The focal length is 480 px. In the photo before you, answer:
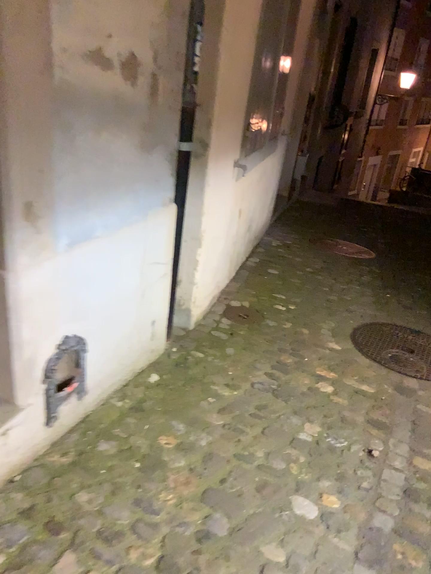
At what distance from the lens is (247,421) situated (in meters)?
2.05

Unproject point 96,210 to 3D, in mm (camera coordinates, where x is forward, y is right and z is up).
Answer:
(1648, -409, 242)

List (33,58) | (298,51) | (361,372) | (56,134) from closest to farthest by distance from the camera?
(33,58)
(56,134)
(361,372)
(298,51)

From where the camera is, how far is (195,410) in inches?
81.0

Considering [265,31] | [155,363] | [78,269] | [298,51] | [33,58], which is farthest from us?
[298,51]

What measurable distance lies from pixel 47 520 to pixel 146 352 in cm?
99

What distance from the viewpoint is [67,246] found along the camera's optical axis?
5.10 ft

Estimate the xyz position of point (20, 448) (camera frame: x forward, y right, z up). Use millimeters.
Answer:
(1602, -654, -565)

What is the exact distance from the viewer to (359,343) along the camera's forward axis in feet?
9.82

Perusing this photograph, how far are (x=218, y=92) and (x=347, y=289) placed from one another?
2.17 m

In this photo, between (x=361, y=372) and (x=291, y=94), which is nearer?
(x=361, y=372)

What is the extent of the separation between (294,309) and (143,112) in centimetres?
194

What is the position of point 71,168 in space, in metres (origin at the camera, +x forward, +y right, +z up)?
(1.47, -0.44, 0.35)

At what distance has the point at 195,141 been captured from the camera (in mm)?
2246

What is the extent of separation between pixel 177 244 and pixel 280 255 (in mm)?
2089

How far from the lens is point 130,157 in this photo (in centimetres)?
175

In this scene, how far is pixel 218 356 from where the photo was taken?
99.6 inches

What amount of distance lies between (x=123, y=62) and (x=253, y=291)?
218 cm

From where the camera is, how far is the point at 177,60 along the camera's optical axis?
73.7 inches

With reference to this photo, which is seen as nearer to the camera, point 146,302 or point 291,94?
point 146,302

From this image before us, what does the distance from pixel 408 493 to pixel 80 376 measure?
4.36 feet

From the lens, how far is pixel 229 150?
9.06ft
